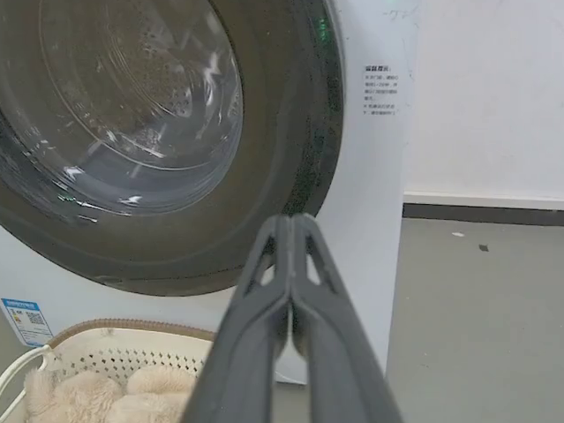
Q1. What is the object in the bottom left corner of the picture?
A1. It is a pale basket with small holes, holding something fluffy and beige.

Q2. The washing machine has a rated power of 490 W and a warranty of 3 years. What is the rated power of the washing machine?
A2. 490 W

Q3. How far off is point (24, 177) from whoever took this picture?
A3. approx. 51.7 cm

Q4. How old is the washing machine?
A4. I can't tell the washing machine's age from the photo.

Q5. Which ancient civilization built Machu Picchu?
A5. The Inca civilization built Machu Picchu.

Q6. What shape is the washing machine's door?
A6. Round

